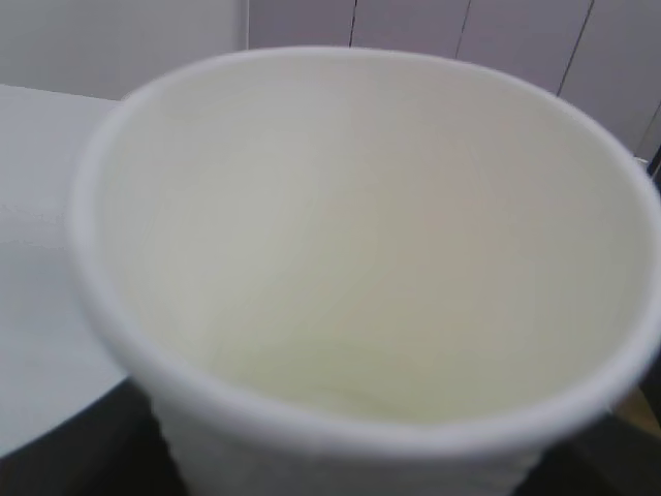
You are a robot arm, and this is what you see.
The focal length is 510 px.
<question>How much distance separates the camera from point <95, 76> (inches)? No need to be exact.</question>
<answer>29 in</answer>
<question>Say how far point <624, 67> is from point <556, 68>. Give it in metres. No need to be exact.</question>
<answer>0.17 m</answer>
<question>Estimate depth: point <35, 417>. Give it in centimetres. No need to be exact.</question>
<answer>22 cm</answer>
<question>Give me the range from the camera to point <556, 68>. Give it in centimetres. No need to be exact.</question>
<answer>143 cm</answer>
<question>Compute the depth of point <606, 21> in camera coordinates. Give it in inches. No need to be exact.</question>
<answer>52 in</answer>
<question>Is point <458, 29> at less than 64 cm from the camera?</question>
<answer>no</answer>
